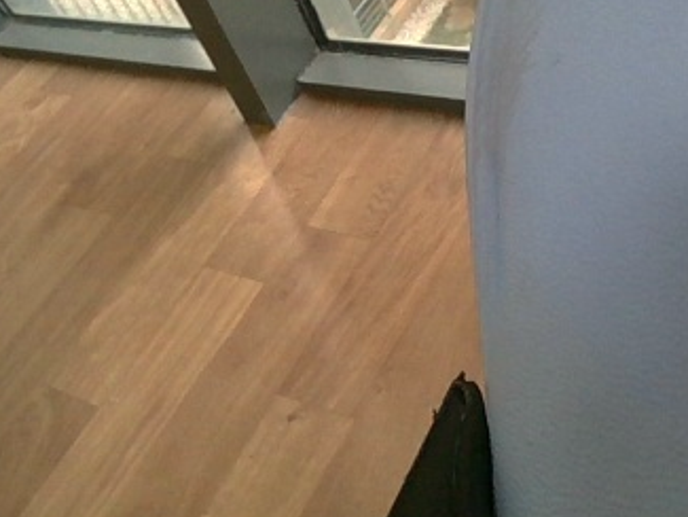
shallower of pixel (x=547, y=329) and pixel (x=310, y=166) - Pixel (x=547, y=329).
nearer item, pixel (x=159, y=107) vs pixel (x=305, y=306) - Pixel (x=305, y=306).
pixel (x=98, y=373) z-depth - 110.1 centimeters.
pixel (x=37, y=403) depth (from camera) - 110.4 centimeters.
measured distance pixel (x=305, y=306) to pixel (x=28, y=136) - 76.2 centimeters.
